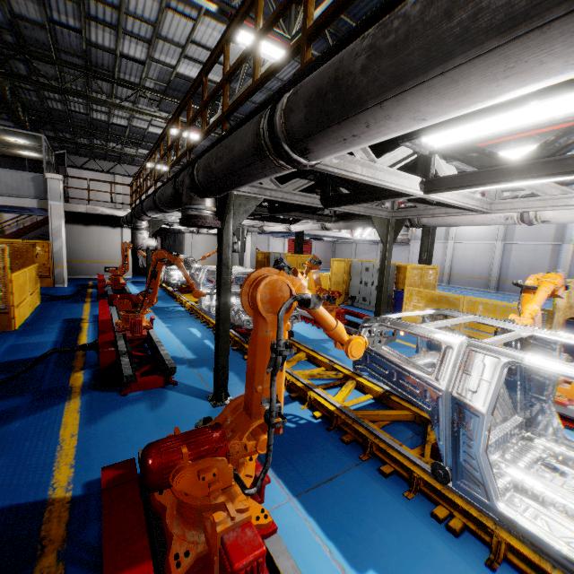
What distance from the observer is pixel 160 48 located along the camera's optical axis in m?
9.96

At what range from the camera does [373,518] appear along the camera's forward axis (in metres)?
2.85

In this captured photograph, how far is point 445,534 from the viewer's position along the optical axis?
2.72 m

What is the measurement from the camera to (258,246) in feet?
110

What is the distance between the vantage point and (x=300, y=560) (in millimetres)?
2424

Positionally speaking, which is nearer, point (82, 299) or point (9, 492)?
point (9, 492)

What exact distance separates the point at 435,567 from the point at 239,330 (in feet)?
19.8

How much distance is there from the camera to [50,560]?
7.61 ft

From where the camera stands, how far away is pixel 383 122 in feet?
4.61

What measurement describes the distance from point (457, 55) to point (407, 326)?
103 inches

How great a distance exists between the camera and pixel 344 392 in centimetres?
502

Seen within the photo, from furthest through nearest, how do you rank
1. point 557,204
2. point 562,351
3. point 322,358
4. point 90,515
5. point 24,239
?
point 24,239 → point 562,351 → point 322,358 → point 557,204 → point 90,515

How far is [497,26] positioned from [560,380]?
6.03 metres

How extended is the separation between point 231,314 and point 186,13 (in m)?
8.85

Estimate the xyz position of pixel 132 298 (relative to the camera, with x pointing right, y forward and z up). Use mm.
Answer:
(-3792, 7035, -275)

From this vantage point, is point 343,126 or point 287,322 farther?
point 287,322

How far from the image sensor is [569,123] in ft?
9.06

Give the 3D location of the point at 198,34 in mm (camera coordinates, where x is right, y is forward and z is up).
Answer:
(-2821, 9164, 8062)

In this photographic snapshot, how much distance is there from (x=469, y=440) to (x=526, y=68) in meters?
2.73

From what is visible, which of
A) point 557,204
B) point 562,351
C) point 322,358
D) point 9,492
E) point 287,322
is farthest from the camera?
point 562,351

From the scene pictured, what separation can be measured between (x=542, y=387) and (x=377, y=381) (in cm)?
244

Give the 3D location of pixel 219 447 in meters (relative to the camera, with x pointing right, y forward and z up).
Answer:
(-0.48, 2.04, -1.15)

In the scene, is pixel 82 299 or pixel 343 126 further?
pixel 82 299
